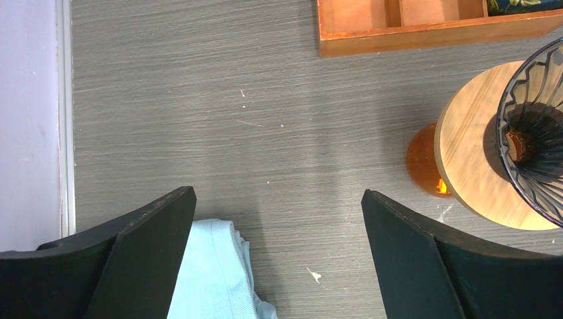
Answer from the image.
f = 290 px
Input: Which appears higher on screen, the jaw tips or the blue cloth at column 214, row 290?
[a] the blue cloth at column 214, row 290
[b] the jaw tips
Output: [b] the jaw tips
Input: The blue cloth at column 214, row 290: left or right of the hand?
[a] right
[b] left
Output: [b] left
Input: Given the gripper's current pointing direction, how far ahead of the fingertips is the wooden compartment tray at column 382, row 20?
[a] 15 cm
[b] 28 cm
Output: [b] 28 cm
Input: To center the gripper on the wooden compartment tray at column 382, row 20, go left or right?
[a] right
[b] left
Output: [a] right
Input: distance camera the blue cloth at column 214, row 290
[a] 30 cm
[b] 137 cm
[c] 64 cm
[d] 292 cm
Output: [a] 30 cm
